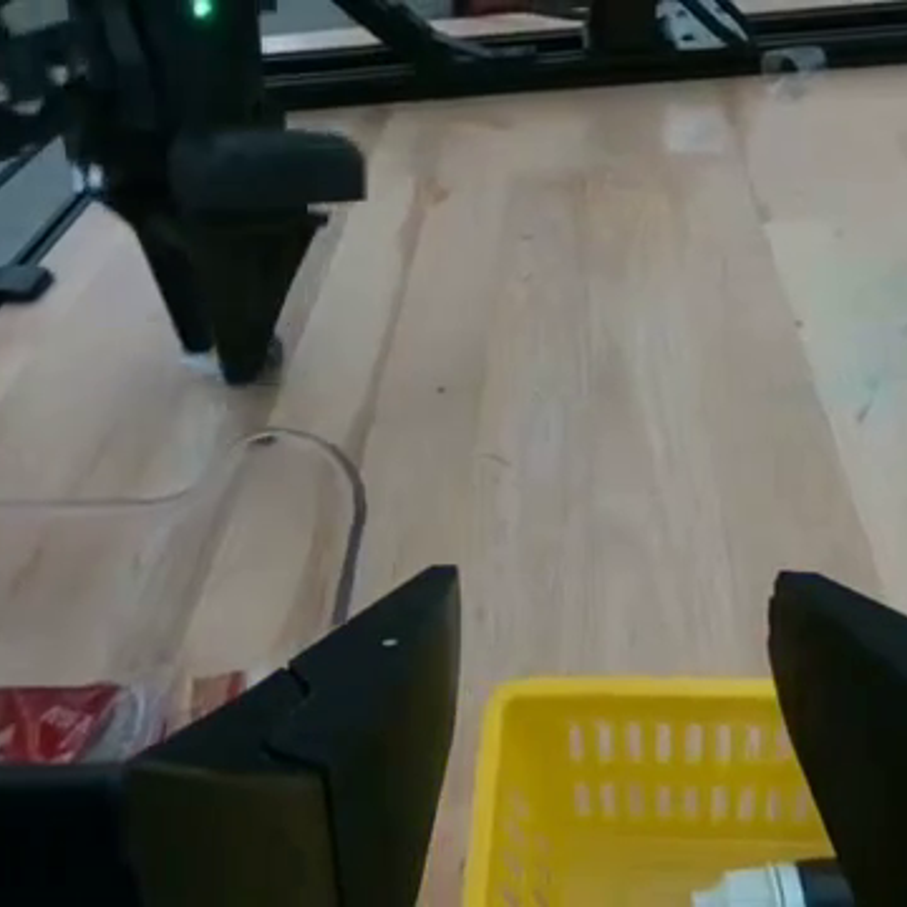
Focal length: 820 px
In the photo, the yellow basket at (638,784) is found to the right of the gripper.
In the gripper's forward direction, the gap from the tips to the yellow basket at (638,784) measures 2.7 in.
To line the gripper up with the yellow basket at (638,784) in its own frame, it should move 0.6 in right and 3.7 in down.
